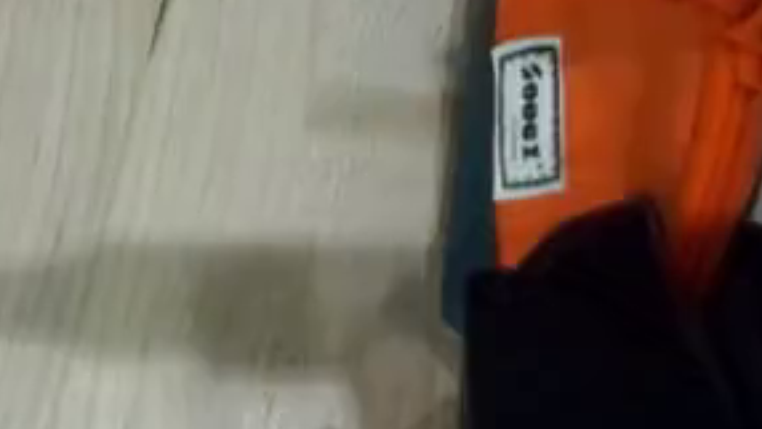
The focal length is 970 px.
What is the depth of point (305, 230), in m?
0.26
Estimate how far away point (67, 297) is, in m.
0.25
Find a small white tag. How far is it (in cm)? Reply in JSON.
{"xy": [526, 59], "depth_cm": 21.0}
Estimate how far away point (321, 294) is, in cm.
25.8
